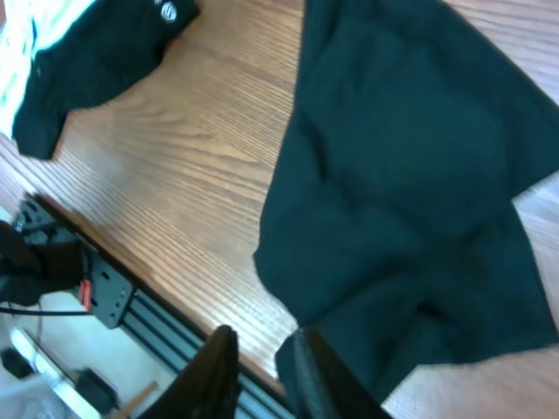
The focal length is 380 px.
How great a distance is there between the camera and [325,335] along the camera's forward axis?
1.167ft

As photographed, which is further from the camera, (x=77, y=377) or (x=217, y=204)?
(x=77, y=377)

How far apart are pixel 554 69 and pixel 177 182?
15.45 inches

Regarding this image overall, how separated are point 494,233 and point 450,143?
8.8 centimetres

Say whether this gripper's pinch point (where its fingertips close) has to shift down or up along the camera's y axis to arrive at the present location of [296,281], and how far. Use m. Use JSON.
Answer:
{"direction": "down", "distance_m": 0.041}

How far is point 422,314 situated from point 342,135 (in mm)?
186

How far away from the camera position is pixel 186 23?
460mm

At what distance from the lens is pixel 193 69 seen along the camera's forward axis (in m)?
0.458

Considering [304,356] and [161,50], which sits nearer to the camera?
[304,356]

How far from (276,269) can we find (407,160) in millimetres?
172

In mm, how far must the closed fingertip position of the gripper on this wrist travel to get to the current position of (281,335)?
328

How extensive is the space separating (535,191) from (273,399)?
317 millimetres

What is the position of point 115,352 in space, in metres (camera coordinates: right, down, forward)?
(-0.537, 0.468, 1.214)

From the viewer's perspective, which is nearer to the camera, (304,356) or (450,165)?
(304,356)

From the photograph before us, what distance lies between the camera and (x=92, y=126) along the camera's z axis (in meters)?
0.521

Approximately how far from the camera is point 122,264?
491mm

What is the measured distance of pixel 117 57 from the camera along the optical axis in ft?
1.609

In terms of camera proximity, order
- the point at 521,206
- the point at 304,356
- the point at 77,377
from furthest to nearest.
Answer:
the point at 77,377
the point at 521,206
the point at 304,356

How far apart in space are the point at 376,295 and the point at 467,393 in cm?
11.5

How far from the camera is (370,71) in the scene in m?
0.375

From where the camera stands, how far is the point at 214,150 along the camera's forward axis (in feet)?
1.456

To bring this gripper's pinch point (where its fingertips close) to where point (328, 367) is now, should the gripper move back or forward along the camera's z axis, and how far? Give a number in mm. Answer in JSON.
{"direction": "back", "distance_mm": 25}

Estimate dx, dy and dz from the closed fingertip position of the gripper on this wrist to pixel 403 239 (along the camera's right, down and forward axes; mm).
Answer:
(120, -7, 263)

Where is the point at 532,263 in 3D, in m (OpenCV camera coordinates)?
(0.212, 0.045, 0.322)

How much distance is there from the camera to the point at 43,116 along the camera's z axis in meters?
0.539

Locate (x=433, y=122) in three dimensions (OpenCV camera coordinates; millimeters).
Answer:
(142, -80, 354)

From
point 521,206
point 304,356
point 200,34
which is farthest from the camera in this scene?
point 200,34
